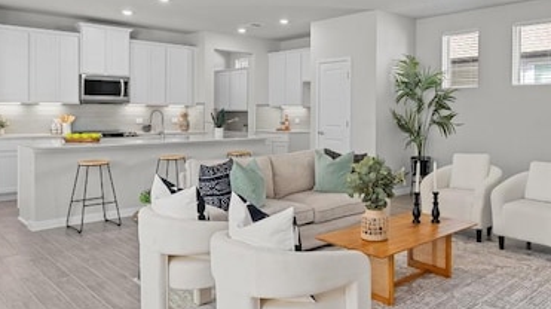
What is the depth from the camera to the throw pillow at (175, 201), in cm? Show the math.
Opposite edges: (151, 203), (198, 203)
Actual size across the view ~ 27.7 cm
Size in the image = 198 - 151 = 47 px
Focal length ~ 480 px
Distance from the camera = focal length * actual size / size in the image = 480 * 27.7 / 47 = 282.9 cm
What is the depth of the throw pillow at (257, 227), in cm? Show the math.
Opposite edges: (228, 216), (297, 234)
Actual size across the view ~ 33.0 cm
Size in the image = sqrt((297 - 228)**2 + (234 - 216)**2) = 71 px
Distance from the camera = focal length * actual size / size in the image = 480 * 33.0 / 71 = 223.1 cm
